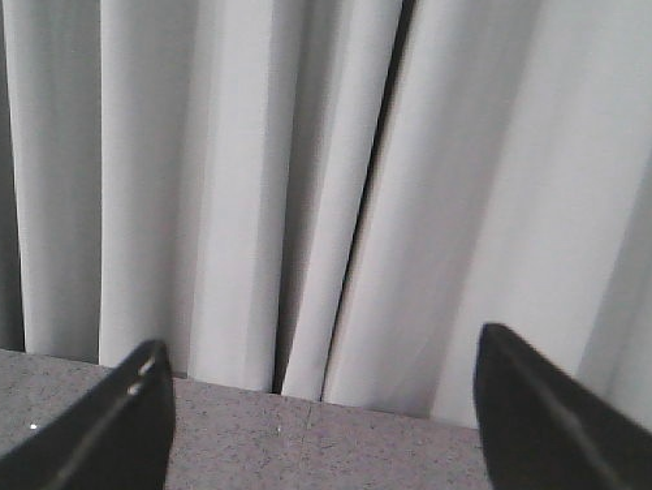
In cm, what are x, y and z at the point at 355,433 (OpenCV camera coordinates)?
(2.9, 18.1, 63.6)

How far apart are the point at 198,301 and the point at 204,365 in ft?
0.24

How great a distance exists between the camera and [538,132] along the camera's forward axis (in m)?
0.57

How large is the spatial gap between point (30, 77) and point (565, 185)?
494mm

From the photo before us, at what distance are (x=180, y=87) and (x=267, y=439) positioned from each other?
338 mm

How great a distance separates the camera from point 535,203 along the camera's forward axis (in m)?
0.60

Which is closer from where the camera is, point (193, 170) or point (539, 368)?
point (539, 368)

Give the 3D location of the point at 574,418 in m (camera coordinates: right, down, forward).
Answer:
(0.031, 0.021, 0.082)

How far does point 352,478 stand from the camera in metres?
0.58

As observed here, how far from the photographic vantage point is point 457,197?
0.60m

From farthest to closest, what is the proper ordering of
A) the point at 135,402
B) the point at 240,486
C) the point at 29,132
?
the point at 29,132 > the point at 240,486 > the point at 135,402

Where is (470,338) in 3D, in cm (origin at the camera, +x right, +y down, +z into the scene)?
(14.9, 9.5, 67.3)

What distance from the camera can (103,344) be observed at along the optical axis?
2.236ft

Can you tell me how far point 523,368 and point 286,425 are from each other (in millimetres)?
566

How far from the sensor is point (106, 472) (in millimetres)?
82

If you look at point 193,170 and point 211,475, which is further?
point 193,170

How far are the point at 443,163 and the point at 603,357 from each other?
0.26 metres

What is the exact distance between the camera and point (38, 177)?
2.043 ft

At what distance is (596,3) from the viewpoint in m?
0.52

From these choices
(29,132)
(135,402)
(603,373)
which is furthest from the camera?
(603,373)

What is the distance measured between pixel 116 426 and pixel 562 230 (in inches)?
22.11

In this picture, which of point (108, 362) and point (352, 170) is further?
point (108, 362)

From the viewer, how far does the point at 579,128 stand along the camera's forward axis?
0.56 meters
